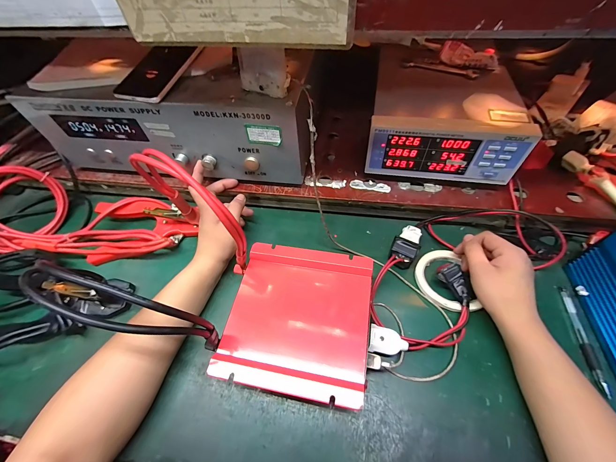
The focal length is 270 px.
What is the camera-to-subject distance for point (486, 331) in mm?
350

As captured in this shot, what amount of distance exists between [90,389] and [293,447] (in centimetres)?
22.5

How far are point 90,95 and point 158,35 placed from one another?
7.55 inches

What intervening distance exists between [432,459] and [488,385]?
0.109m

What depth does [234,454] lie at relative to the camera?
0.295 metres

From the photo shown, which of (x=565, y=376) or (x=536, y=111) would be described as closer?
(x=565, y=376)

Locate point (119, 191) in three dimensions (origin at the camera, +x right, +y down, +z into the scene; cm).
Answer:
(-36.9, -7.7, 51.9)

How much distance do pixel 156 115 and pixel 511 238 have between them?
0.561 m

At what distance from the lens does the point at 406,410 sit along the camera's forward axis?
310 millimetres

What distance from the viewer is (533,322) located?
11.97 inches

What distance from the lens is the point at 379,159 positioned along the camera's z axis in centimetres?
40.8

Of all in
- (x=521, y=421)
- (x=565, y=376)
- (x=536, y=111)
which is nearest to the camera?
(x=565, y=376)

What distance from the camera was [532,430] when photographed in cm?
28.5

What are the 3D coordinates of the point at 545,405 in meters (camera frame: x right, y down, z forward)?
(0.245, 0.179, 0.273)

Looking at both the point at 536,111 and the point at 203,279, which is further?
the point at 536,111

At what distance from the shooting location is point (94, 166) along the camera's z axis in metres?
0.486

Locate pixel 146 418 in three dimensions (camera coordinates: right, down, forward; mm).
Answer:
(-194, 225, 318)

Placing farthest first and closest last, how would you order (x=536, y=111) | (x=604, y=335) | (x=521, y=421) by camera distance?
(x=536, y=111)
(x=604, y=335)
(x=521, y=421)

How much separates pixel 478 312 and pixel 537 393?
101mm

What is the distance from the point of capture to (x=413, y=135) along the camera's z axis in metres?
0.366

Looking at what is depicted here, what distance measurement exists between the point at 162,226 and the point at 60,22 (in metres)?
0.281

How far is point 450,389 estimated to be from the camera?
319 mm
